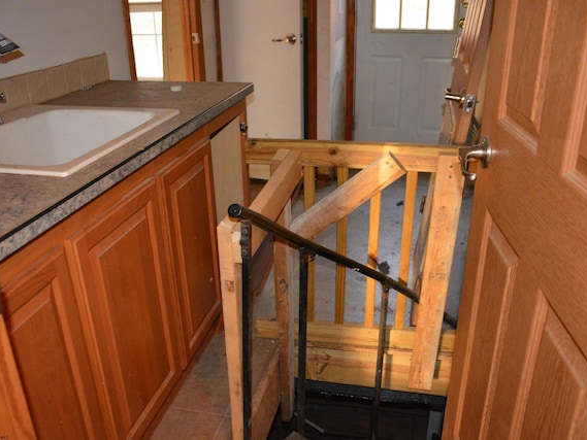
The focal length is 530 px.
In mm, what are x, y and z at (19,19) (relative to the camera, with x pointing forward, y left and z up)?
(1854, 952, 698)

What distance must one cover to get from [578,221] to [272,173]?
1092mm

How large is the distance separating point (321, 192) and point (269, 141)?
2113mm

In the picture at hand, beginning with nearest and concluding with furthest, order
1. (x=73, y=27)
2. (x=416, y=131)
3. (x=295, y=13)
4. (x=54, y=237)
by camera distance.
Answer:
1. (x=54, y=237)
2. (x=73, y=27)
3. (x=295, y=13)
4. (x=416, y=131)

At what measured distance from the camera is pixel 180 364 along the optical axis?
178 centimetres

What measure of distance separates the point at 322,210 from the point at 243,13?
2.49m

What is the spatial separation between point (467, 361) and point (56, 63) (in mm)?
1796

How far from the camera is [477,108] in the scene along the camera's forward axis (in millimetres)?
3329

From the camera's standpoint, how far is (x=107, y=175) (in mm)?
1250

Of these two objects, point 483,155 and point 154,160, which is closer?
point 483,155

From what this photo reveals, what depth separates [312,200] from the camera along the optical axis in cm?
209

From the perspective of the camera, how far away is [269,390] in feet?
6.15

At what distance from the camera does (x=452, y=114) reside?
8.60 ft

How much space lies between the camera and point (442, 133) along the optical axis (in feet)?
10.2

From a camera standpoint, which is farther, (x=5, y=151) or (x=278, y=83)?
(x=278, y=83)

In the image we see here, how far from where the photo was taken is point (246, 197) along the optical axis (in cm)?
234

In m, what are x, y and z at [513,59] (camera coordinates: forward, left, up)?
(1.04, -0.43, 0.31)

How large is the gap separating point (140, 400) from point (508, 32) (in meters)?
1.34

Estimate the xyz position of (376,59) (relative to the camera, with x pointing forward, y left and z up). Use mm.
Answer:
(4695, -725, 1415)

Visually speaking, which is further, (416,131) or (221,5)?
(416,131)

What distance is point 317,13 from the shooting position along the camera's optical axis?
12.5 feet

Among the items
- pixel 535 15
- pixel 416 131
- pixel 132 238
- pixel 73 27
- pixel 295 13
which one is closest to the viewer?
pixel 535 15

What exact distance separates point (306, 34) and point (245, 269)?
3151mm
